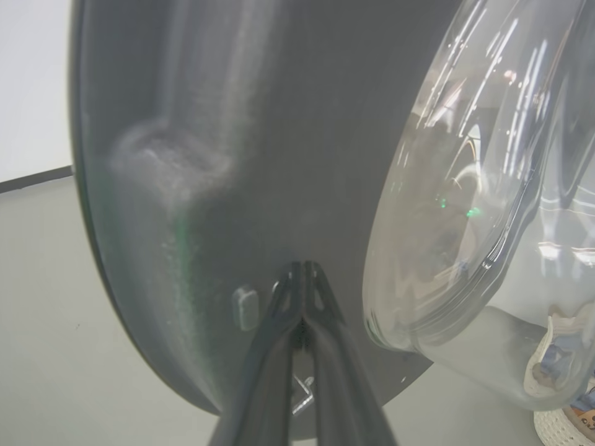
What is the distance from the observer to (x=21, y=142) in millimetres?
1089

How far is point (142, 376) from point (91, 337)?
16.2 cm

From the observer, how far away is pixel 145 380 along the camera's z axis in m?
0.571

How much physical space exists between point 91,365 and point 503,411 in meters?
0.739

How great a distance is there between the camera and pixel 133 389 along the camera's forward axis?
22.14 inches

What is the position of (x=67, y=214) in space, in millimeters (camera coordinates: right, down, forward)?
(-744, -27, 1001)

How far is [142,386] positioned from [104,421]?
0.074m

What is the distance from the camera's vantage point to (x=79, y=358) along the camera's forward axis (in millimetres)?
607

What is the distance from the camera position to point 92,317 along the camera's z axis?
0.681 m

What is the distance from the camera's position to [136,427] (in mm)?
506

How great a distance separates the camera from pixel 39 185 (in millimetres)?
1175

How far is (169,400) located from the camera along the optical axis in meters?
0.537

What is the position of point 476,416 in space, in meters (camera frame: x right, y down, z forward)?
(0.287, 0.312, 0.477)

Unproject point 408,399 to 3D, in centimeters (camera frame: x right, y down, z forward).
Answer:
(18.5, 29.6, 50.7)

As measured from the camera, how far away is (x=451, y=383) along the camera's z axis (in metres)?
0.520
